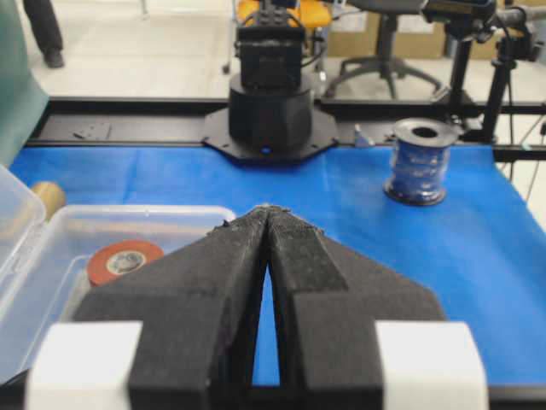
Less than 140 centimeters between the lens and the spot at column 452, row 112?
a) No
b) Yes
b
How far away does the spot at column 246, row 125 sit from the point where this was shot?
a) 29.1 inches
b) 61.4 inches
a
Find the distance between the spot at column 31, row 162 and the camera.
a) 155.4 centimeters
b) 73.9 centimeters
b
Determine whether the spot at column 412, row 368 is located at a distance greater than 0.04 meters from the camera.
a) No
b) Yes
b
